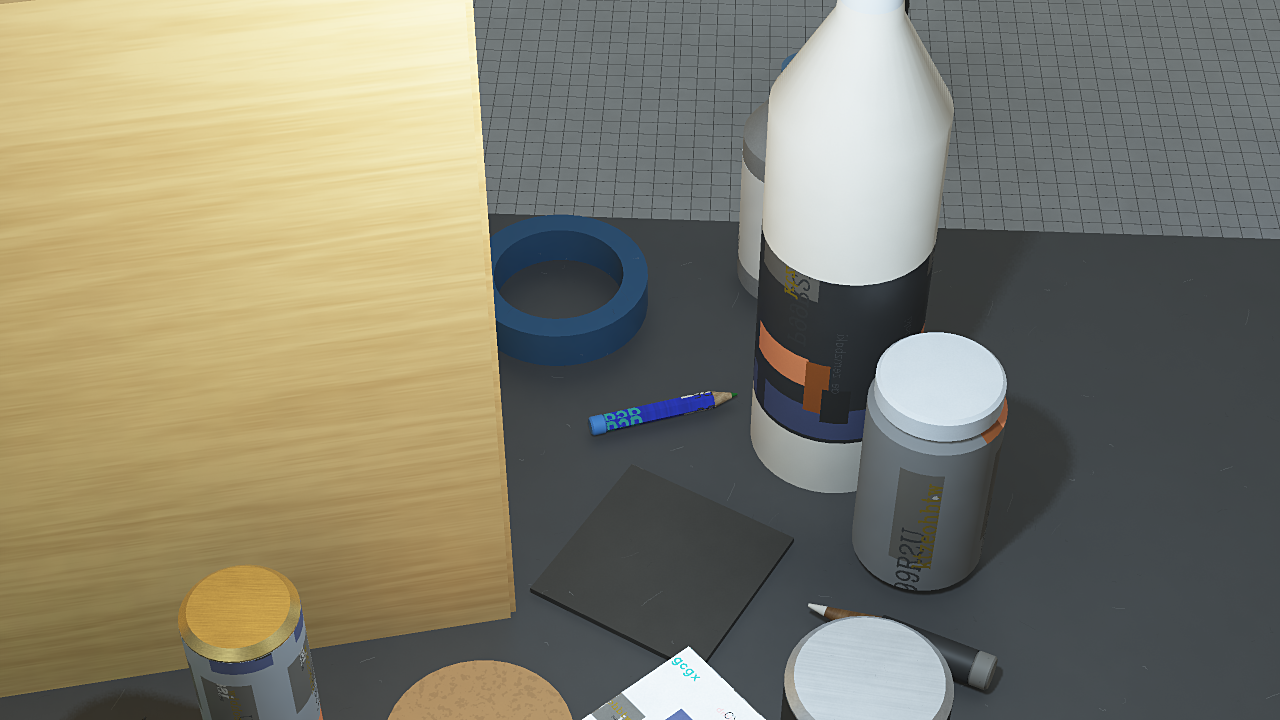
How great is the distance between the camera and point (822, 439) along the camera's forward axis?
1.080 metres

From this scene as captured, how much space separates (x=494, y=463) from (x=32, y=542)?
21.5cm

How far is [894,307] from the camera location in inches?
40.04

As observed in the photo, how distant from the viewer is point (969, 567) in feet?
3.469

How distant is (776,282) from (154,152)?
0.346 m

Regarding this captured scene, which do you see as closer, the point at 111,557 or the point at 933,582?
the point at 111,557

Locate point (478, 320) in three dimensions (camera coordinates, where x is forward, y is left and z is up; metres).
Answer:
(0.897, 0.071, 0.017)

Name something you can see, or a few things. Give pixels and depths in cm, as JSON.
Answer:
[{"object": "tile", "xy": [662, 566], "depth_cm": 106.9}]

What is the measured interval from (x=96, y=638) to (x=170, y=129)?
1.038 feet

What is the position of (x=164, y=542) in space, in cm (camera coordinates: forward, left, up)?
(95.9, 22.3, -8.6)

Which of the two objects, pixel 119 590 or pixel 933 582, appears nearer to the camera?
pixel 119 590

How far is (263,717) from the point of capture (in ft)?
2.962

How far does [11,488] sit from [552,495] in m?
0.304

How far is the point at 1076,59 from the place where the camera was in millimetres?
2892

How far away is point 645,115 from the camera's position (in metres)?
2.804

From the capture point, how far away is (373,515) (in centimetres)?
97.4

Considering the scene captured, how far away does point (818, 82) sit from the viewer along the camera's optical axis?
0.942m

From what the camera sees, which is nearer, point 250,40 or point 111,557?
point 250,40
